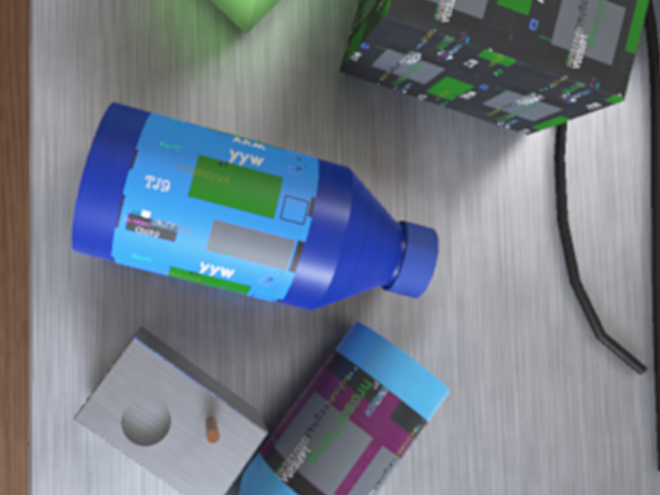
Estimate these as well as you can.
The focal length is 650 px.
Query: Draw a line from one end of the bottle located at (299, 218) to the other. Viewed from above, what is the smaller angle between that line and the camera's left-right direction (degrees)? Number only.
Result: 14
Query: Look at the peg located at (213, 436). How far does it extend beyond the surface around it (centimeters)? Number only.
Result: 1.9
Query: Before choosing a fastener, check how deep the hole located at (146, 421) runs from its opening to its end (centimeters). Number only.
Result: 0.3
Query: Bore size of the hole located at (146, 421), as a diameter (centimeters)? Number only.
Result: 1.8
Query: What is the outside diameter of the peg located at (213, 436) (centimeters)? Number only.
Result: 0.5
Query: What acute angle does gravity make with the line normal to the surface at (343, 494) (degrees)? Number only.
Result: 12
